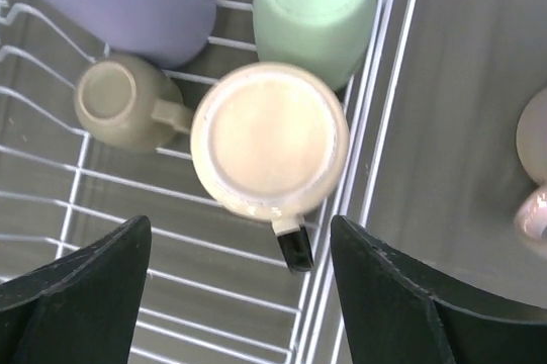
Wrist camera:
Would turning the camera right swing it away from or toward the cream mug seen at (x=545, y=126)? toward
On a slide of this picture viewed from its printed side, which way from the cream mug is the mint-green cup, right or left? left
